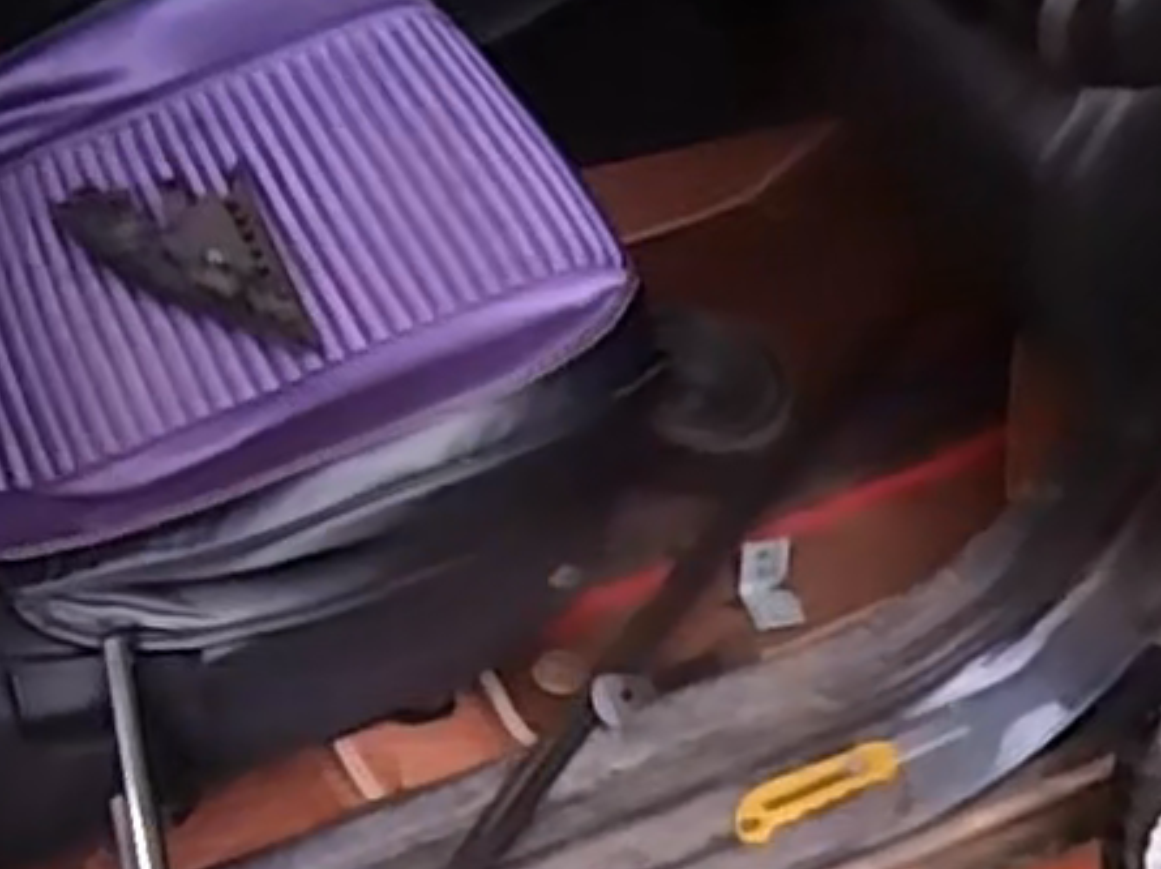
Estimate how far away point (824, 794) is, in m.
1.20
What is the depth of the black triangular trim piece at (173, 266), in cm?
110.6
